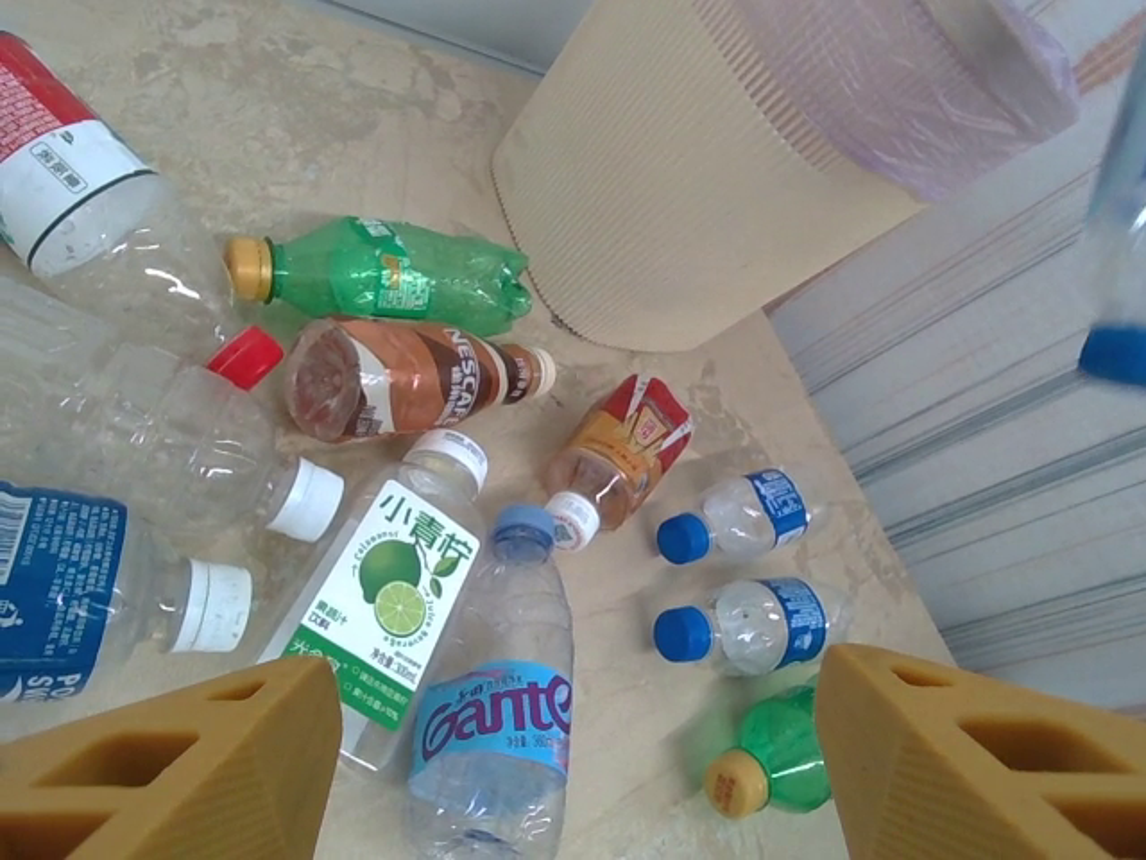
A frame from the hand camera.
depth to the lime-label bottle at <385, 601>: 0.28 meters.
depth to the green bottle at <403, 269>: 0.35 meters.
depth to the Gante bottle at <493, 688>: 0.27 meters.
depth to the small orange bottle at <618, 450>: 0.39 meters.
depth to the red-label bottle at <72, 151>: 0.26 meters.
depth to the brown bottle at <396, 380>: 0.31 meters.
